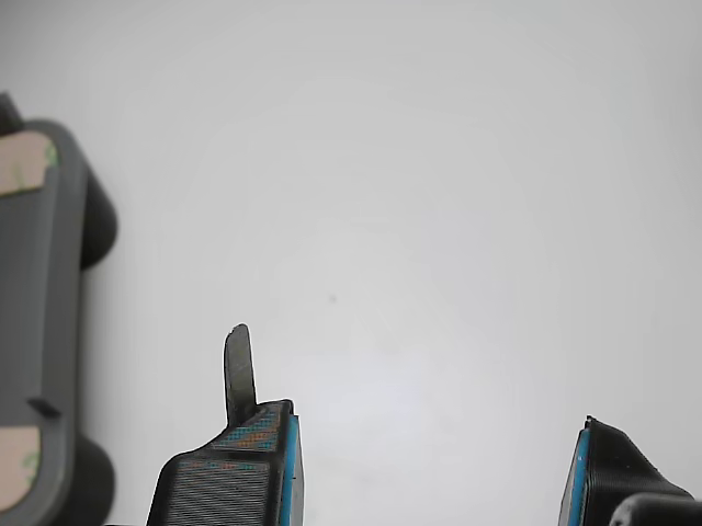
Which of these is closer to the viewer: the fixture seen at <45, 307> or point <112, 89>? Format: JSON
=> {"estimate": "fixture seen at <45, 307>"}
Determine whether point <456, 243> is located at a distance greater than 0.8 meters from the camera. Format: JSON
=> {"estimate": false}
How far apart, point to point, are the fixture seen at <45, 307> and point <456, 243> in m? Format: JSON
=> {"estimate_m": 0.169}
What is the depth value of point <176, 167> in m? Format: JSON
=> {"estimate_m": 0.337}
